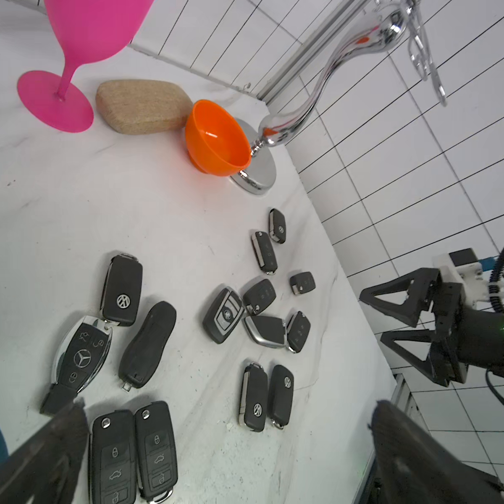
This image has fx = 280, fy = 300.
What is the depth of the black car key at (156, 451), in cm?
24.3
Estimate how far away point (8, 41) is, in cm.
30.6
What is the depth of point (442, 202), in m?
0.558
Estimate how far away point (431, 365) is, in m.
0.351
